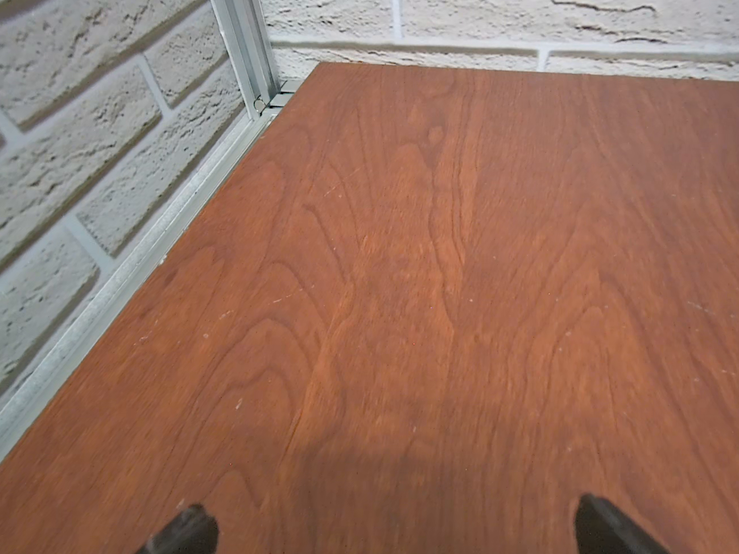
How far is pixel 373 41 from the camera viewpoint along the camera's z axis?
15.82 inches

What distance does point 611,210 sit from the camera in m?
0.233

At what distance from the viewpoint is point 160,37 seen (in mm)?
326

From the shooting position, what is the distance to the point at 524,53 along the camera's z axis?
0.367 meters

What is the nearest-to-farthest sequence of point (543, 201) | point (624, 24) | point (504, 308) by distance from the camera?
point (504, 308) < point (543, 201) < point (624, 24)

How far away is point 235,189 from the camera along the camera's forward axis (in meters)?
0.304

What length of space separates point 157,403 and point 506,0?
40.1 centimetres

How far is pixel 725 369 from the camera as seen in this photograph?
16.1cm

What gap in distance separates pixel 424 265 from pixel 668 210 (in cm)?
16.1

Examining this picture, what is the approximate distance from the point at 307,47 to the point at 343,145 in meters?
0.178

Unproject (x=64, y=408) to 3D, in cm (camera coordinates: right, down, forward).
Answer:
(-15.1, 6.2, 20.2)

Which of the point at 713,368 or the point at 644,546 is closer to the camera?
the point at 644,546

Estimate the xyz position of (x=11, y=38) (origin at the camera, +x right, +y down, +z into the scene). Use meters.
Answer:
(-0.195, -0.122, 0.232)

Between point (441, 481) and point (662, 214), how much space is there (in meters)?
0.207

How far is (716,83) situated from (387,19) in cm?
30.7

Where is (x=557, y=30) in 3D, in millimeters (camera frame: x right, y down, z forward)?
(177, -215, 350)

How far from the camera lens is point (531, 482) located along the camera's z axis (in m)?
0.145

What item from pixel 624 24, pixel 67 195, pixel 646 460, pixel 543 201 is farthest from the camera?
pixel 624 24

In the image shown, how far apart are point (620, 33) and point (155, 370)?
446 mm

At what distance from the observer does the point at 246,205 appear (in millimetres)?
288

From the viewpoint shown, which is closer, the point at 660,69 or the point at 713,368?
the point at 713,368

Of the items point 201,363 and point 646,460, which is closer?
point 646,460

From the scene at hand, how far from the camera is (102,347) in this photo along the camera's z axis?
22.4 centimetres
